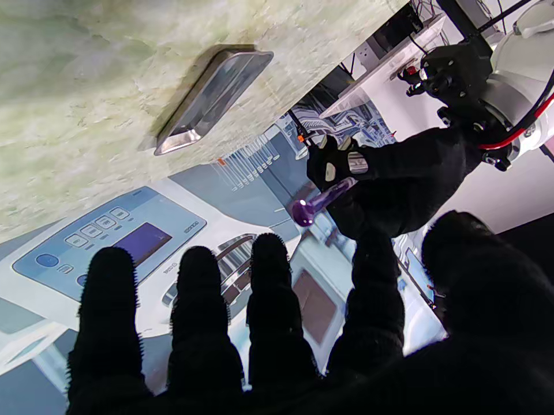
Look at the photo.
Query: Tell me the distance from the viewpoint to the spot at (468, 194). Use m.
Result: 3.51 m.
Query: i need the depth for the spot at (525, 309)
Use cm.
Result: 6 cm.
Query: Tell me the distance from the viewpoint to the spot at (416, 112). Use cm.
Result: 310 cm.
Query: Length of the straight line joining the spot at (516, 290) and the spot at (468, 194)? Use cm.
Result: 402 cm.
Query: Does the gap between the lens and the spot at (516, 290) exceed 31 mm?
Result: Yep.
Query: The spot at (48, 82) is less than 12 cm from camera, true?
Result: Nope.
